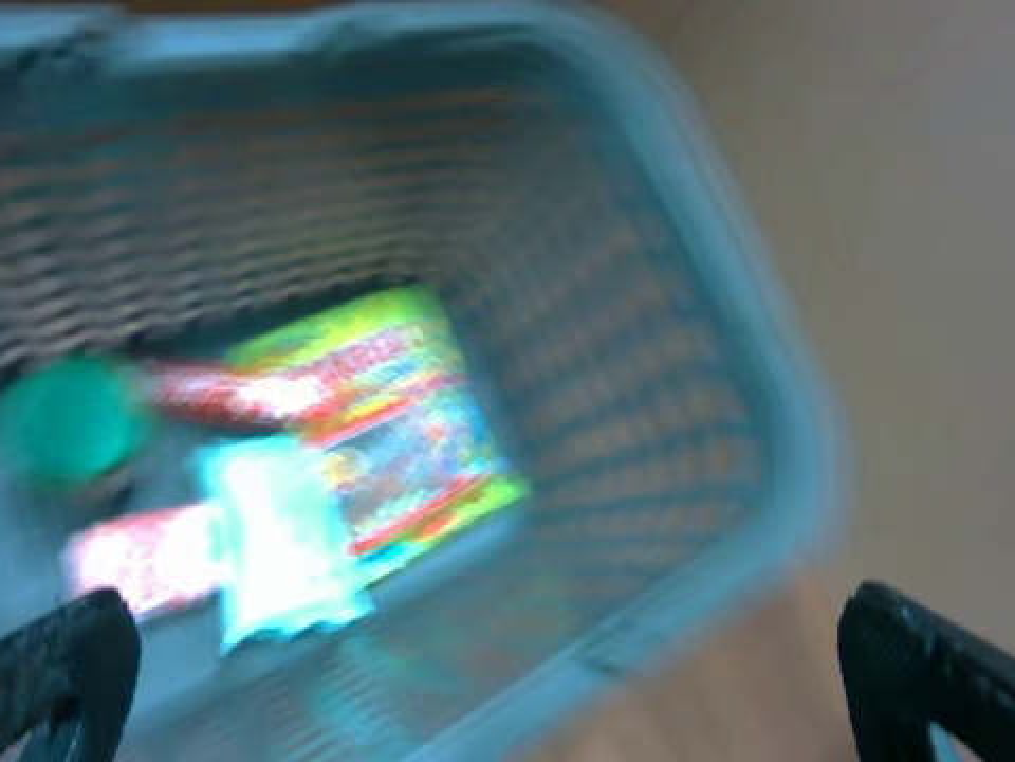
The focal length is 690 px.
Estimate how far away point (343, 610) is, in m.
0.446
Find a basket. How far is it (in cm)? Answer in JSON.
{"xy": [113, 180], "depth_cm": 31.4}
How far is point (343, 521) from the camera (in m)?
0.463
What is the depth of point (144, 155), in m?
0.307
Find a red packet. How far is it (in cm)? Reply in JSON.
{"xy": [144, 553], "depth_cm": 41.1}
